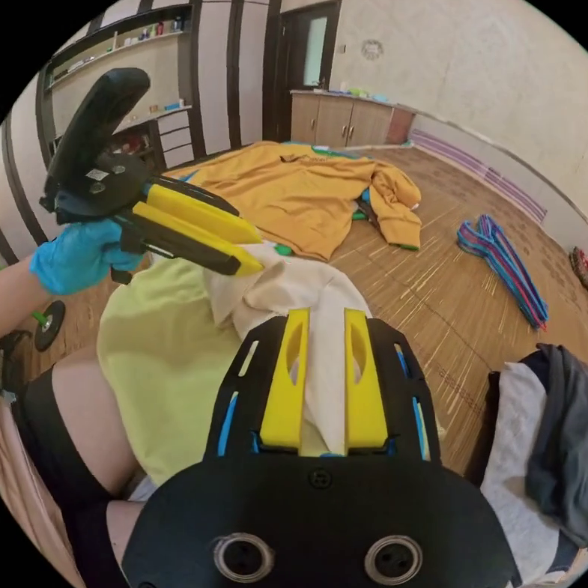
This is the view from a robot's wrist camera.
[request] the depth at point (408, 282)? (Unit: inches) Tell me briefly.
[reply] Point (408, 282) appears at a camera distance of 15.6 inches.
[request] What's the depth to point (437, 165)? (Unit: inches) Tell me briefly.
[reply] From the viewpoint of this photo, point (437, 165) is 47.8 inches away.
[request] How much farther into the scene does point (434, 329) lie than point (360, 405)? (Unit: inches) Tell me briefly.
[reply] The extra depth of point (434, 329) over point (360, 405) is 10.3 inches.
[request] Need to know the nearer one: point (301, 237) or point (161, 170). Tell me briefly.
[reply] Looking at point (301, 237) and point (161, 170), what sits nearer the lens is point (301, 237).
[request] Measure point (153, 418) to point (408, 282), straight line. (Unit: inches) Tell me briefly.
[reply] The segment joining point (153, 418) and point (408, 282) has a length of 19.2 inches.
